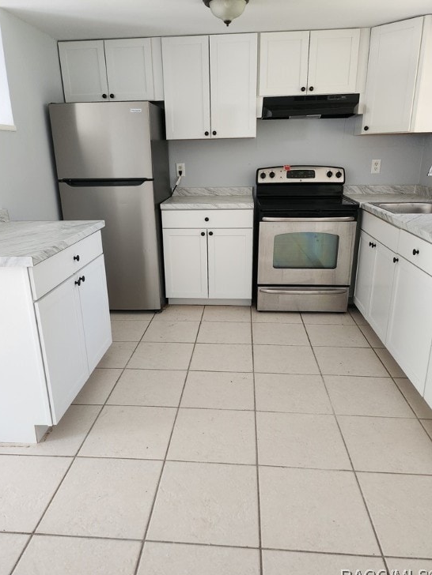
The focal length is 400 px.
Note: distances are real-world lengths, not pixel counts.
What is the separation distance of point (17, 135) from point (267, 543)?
255 centimetres

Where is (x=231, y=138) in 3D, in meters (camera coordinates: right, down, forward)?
(0.12, -1.20, 3.21)

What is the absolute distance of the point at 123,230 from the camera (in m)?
2.96

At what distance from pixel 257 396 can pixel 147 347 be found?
0.88 meters

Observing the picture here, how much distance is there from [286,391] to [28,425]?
4.11ft

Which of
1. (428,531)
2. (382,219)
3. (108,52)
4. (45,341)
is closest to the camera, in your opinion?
(428,531)

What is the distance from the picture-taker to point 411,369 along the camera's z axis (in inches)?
77.2

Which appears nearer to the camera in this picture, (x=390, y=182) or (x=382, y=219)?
(x=382, y=219)

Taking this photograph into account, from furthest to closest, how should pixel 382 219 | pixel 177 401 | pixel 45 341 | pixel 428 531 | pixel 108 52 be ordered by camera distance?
pixel 108 52
pixel 382 219
pixel 177 401
pixel 45 341
pixel 428 531

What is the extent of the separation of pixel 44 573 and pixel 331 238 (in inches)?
100

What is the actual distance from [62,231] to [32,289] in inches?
19.1

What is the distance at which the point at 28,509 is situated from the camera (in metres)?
1.44

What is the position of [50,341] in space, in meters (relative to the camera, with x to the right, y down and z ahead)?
(-0.69, 0.23, 1.65)

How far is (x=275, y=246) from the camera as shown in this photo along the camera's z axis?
9.84 feet

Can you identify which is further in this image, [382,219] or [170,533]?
[382,219]

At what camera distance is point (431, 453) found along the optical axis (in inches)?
65.4

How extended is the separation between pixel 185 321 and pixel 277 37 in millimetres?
2146

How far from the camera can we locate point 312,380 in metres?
2.21

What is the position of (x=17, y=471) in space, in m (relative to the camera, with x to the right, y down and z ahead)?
(-0.81, 0.75, 1.61)

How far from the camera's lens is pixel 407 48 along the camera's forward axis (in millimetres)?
2649

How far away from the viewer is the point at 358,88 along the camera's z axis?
288 centimetres

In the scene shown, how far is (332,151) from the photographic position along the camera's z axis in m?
3.31

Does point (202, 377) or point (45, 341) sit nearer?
point (45, 341)
